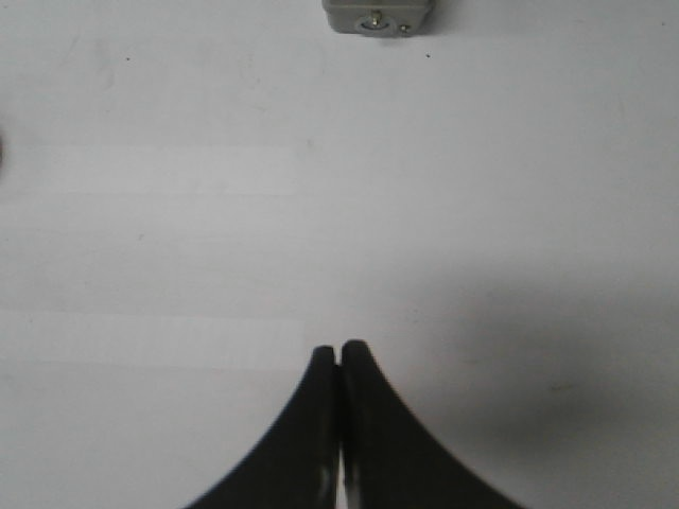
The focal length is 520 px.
distance camera the point at <360, 202>
(Unit: m) Round it.

around 0.31 m

Need depth of the point at <398, 36> from the camera. (Unit: m) Round it.

around 0.32 m

Estimate depth: the point at <216, 302>. (Unit: m) Round it.

around 0.31 m

